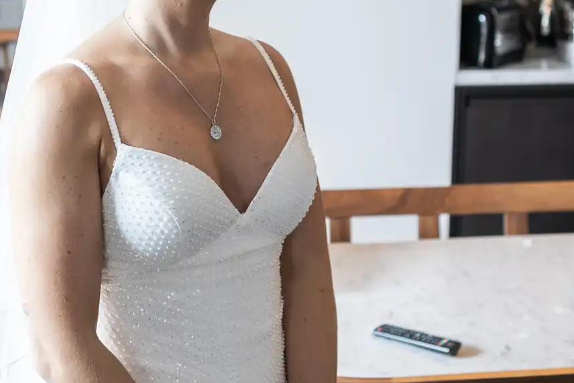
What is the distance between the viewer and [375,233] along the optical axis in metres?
4.08

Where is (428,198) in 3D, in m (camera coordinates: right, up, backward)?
(0.31, -0.01, -2.68)

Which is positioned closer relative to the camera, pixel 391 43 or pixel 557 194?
pixel 557 194

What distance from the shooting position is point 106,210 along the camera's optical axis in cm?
136

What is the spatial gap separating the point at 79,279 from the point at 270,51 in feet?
1.49

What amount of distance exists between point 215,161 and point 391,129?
2608mm

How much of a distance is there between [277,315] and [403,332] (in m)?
0.56

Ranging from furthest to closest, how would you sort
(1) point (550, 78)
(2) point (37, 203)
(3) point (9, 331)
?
1. (1) point (550, 78)
2. (3) point (9, 331)
3. (2) point (37, 203)

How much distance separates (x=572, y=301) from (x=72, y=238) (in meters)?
1.22

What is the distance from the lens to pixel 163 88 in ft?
4.69

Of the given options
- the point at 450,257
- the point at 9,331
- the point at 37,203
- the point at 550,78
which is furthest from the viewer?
the point at 550,78

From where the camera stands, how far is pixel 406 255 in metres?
2.53

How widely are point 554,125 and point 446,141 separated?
0.35m

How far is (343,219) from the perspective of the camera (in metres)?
2.68

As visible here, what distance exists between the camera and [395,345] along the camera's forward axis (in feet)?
6.68

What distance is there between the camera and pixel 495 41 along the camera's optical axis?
3.94 m

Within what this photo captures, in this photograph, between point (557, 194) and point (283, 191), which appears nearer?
point (283, 191)

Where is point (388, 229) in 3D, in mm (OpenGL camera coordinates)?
(333, -123, -4070)

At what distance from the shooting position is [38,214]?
4.33 ft

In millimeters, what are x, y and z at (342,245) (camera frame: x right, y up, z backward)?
(116, -112, -2568)

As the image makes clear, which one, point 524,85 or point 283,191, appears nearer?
point 283,191

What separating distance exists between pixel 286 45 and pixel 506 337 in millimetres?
2013

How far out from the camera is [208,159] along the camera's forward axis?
144 cm
